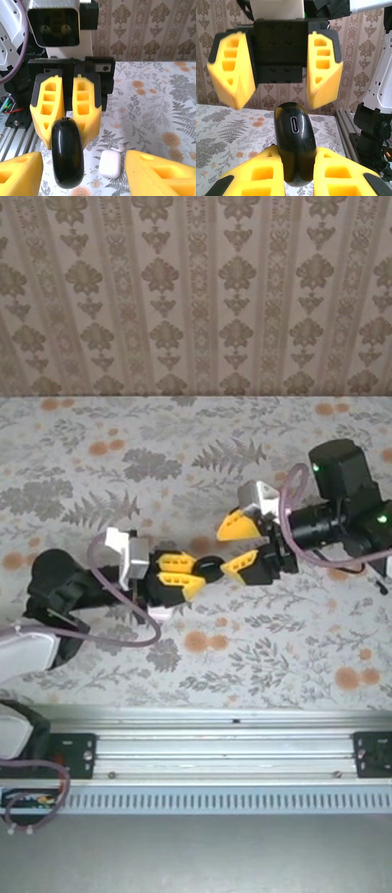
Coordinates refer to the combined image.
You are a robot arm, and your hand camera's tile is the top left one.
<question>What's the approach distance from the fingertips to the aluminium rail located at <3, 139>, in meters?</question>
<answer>0.264 meters</answer>
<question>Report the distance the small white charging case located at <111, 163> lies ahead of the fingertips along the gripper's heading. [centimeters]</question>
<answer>17.3 centimeters</answer>
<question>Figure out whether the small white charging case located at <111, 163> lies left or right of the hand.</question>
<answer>right</answer>
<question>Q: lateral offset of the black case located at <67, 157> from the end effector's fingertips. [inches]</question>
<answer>left: 0.4 inches</answer>
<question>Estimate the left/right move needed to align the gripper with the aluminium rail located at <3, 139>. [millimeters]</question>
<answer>left: 205 millimeters</answer>
